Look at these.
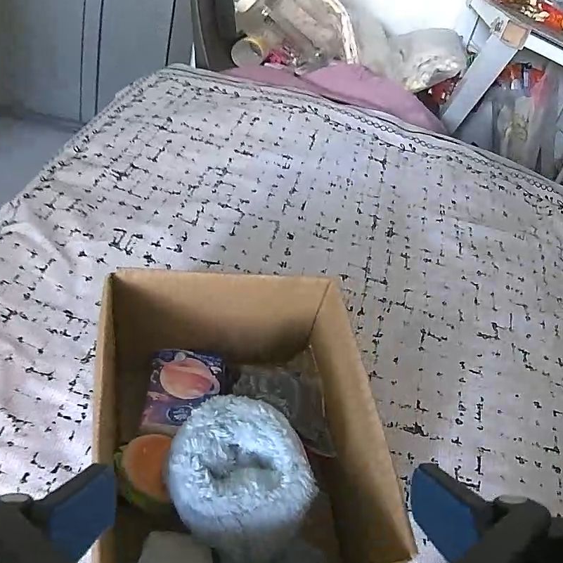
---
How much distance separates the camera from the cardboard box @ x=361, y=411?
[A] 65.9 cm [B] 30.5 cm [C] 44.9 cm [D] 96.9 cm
[B]

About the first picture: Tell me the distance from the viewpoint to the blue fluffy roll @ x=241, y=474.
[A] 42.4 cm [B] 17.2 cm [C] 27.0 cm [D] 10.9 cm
[C]

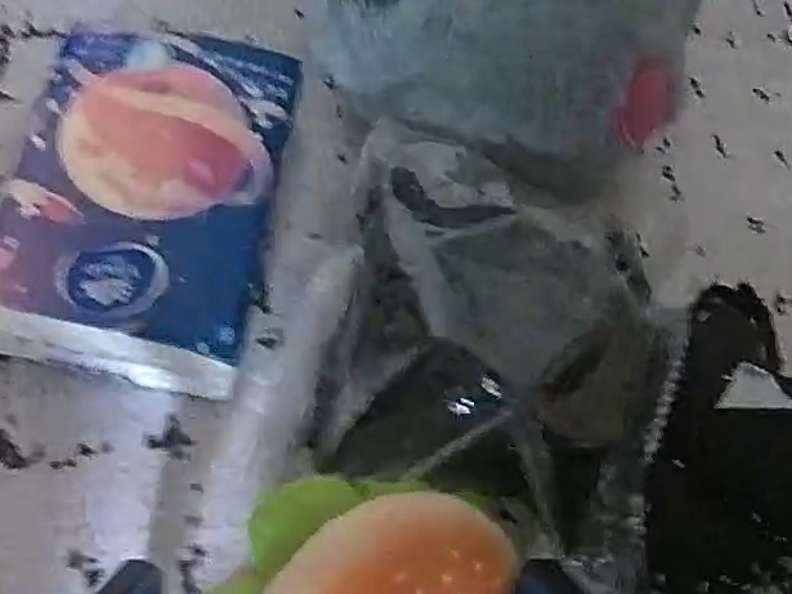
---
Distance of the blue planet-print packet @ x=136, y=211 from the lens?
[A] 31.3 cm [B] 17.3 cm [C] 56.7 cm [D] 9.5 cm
[B]

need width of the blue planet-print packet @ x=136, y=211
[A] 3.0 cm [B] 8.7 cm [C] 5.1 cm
[C]

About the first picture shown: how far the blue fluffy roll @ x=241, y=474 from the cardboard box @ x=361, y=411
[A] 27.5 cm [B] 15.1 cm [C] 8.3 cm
[C]

